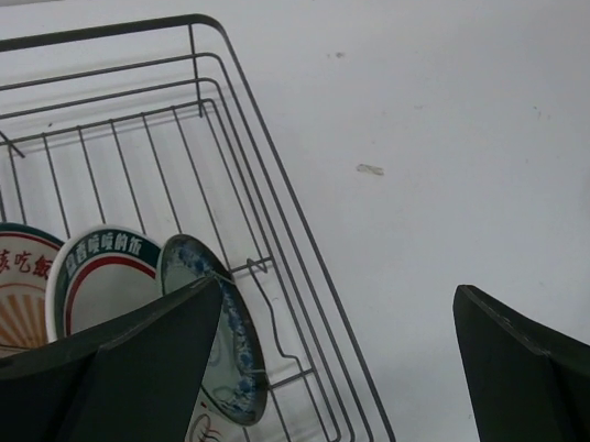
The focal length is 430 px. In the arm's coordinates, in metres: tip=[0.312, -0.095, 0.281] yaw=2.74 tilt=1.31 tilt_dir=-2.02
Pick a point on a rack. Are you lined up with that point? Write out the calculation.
Rack: pixel (121, 140)
Going straight down, the gripper lands at: (289, 380)
Gap right in the image ≈ -0.190 m
Gap up in the image ≈ 0.231 m
Image right, in the arm's axes = (cos(yaw), sin(yaw)) = (cos(2.74), sin(2.74)) = (-0.920, 0.391)
Image up, in the arm's axes = (-sin(yaw), cos(yaw)) = (-0.391, -0.920)
Move = gap right × image right + gap up × image up = -0.190 × (-0.920, 0.391) + 0.231 × (-0.391, -0.920) = (0.084, -0.287) m
New position = tip + move = (0.312, -0.095) + (0.084, -0.287) = (0.396, -0.382) m
Distance to move = √(0.084² + (-0.287)²) = 0.299 m
Lined up (within 0.02 m)? 0.299 ≥ 0.02, so no
